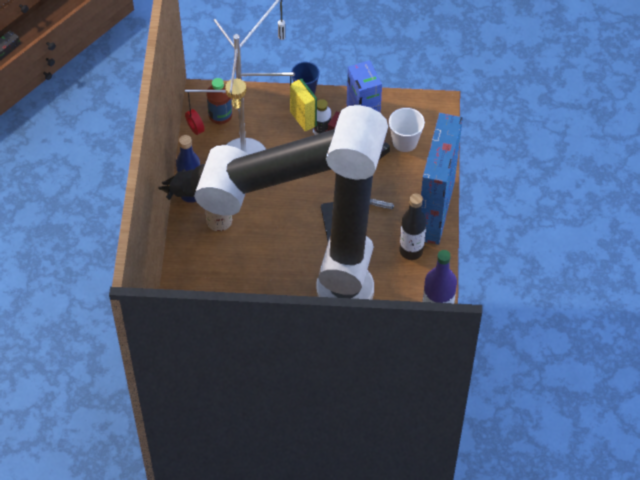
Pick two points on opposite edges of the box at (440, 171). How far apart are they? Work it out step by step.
Real size ≈ 31.4 cm
Opposite edges: (425, 235), (454, 116)
Size in the image = sqrt((454 - 425)^2 + (235 - 116)^2) = 122 px
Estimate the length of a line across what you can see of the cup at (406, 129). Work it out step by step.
Real size ≈ 11.2 cm
Opposite edges: (406, 108), (406, 151)
Size in the image = 151 - 108 = 43 px
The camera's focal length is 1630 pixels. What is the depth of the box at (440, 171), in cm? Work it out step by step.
Depth = focal length * real size / size in the image = 1630 * 31.4 / 122 = 419.5 cm
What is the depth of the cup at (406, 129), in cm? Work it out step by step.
Depth = focal length * real size / size in the image = 1630 * 11.2 / 43 = 424.6 cm
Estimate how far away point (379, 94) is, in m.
4.21
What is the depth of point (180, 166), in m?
4.06
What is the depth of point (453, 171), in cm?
406.4
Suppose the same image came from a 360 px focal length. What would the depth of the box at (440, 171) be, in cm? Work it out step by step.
Depth = focal length * real size / size in the image = 360 * 31.4 / 122 = 92.7 cm
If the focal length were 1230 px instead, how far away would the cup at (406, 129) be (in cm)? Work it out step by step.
Depth = focal length * real size / size in the image = 1230 * 11.2 / 43 = 320.4 cm
